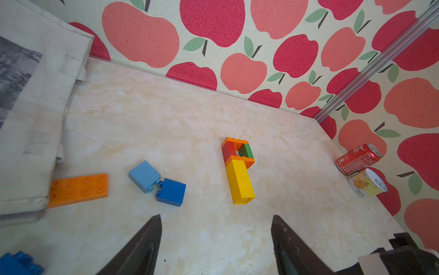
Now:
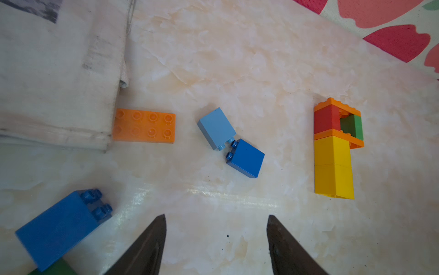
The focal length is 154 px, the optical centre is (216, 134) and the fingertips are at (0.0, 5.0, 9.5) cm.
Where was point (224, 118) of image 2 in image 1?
[150, 167]
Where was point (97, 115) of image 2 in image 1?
[35, 185]
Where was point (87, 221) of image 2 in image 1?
out of view
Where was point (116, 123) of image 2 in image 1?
[51, 190]
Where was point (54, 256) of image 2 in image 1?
out of view
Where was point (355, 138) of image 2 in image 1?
[248, 158]
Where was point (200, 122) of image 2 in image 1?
[130, 174]
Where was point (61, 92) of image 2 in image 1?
[3, 174]
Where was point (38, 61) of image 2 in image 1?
out of view
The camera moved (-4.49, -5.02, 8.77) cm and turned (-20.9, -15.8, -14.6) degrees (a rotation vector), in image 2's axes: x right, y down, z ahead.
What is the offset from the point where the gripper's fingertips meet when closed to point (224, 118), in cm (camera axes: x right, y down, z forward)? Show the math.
Match in image 1: (150, 167)
Lens distortion: small
Without the rotation = (150, 167) rotated by (20.9, 15.8, 14.6) degrees = (197, 99)
Shift in x = 197 - 224 = -27 px
Pixels from centre = 197 - 216 = -19 px
Depth = (focal length × move right - pixels from centre × move ahead) / shift = (154 × (-4.49) - (-19) × 8.77) / (-27) = (-691.46 - (-166.63)) / (-27) = -524.83 / (-27) = 19.4 cm
Right of the camera ≈ 0.9 cm
Down from the camera ≈ -1.9 cm
From the fingertips = (right, down, depth) - fingertips = (0.9, -1.9, 19.4) - (0.0, 5.0, 9.5) = (0.9, -6.9, 9.9) cm
Would the fingertips close on that exact spot? no
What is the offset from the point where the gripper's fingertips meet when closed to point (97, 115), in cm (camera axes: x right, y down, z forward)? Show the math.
Match in image 1: (35, 185)
Lens distortion: small, but non-square pixels can throw off triangulation
Estimated depth ≈ 13.1 cm
Right of the camera = (x - centre x) × depth / focal length = (97 - 216) × 13.1 / 154 = -10.1 cm
Down from the camera = (y - centre y) × depth / focal length = (115 - 134) × 13.1 / 154 = -1.6 cm
From the fingertips = (right, down, depth) - fingertips = (-10.1, -1.6, 13.1) - (0.0, 5.0, 9.5) = (-10.1, -6.6, 3.6) cm
Would the fingertips close on that exact spot? no
